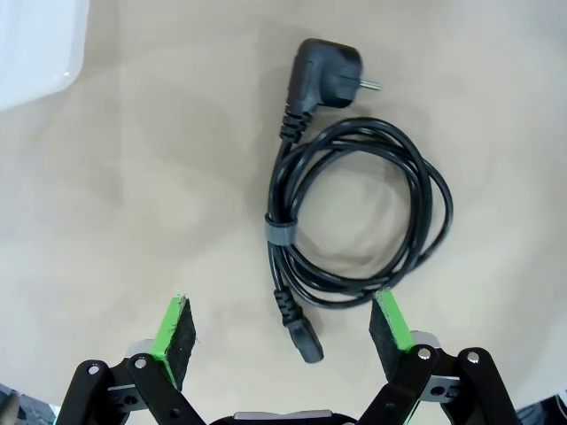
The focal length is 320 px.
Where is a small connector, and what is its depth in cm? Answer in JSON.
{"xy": [306, 340], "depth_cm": 22.5}
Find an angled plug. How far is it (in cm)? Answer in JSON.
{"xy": [327, 73], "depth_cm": 15.3}
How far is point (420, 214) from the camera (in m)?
0.197
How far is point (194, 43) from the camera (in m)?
0.169
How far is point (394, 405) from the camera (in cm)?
7.2
